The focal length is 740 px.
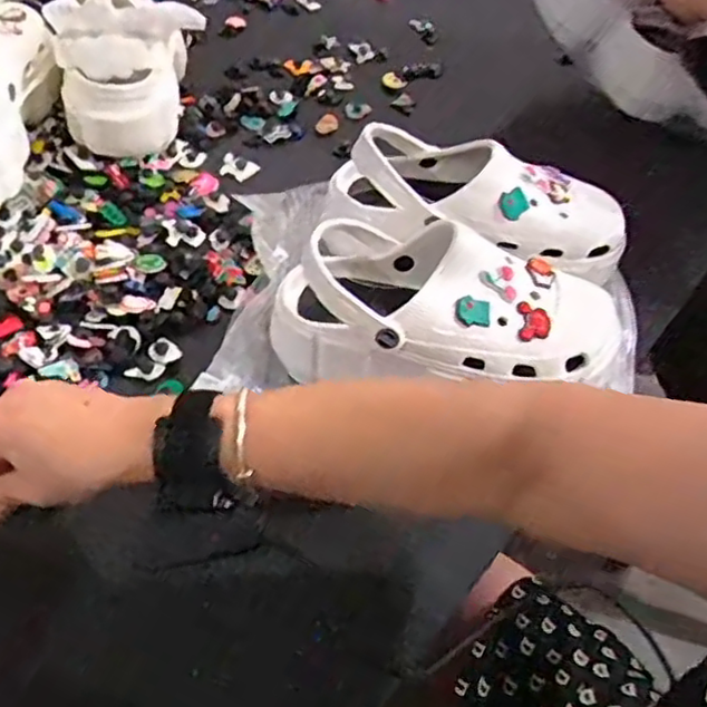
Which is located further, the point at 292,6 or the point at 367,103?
the point at 292,6

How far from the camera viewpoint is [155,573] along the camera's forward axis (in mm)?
576

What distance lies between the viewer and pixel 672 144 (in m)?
0.755

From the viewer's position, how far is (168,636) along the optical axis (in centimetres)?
57.8

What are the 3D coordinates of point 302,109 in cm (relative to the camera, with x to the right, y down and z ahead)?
(-5.5, -26.4, 79.7)

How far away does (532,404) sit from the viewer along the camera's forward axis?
392mm

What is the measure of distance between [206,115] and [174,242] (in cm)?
18.7

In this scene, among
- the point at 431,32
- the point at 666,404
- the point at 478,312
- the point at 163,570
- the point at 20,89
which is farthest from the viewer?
the point at 431,32

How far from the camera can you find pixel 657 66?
2.233 ft

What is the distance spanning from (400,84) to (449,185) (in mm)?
258

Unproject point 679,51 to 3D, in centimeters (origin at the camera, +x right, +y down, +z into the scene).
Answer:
(29.5, -27.3, 66.5)

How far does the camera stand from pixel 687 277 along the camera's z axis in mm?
913

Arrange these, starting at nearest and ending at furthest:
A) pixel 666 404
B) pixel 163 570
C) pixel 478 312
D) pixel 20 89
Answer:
1. pixel 666 404
2. pixel 478 312
3. pixel 163 570
4. pixel 20 89

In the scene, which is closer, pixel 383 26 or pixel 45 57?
pixel 45 57

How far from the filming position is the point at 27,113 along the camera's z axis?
68.5 cm

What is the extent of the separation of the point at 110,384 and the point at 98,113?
270 mm

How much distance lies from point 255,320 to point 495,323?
7.17 inches

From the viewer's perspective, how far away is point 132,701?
545 millimetres

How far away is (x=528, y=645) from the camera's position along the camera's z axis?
24.28 inches

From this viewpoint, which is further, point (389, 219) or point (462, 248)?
point (389, 219)

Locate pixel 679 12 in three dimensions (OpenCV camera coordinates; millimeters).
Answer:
(295, -308, 665)

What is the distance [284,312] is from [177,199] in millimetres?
229

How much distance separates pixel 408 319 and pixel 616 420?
0.166 metres
